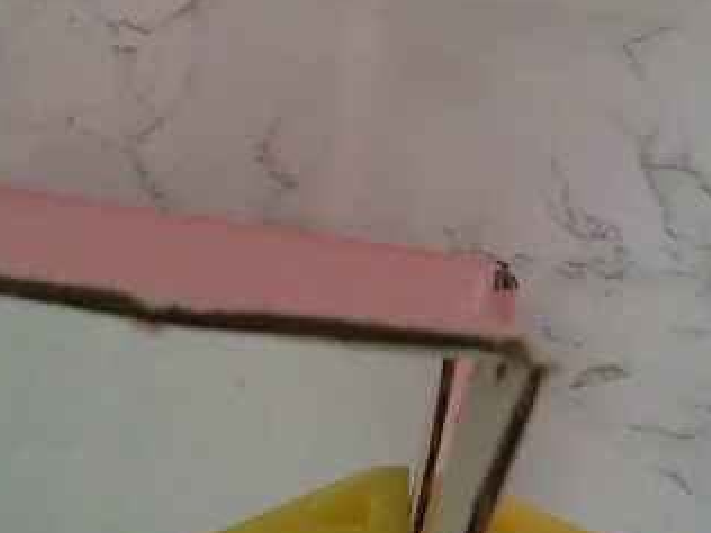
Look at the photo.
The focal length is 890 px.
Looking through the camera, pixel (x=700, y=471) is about 22.8 centimeters away.
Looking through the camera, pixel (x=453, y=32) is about 23.4 centimeters away.
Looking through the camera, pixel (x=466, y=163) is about 23.4 centimeters away.
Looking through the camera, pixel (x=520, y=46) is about 23.1 centimeters away.
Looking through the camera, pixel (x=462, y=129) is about 23.4 centimeters away.
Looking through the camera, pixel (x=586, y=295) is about 23.1 centimeters away.
